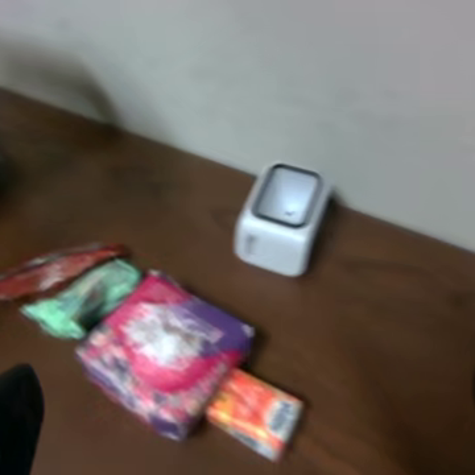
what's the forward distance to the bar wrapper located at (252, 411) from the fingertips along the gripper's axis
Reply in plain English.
Along the gripper's pointing direction, the bar wrapper located at (252, 411) lies ahead of the fingertips by 0.209 m.

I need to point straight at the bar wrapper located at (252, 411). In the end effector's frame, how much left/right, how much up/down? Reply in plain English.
Aligning the claw with the bar wrapper located at (252, 411) in gripper coordinates takes 0.004 m to the right and 0.229 m down.

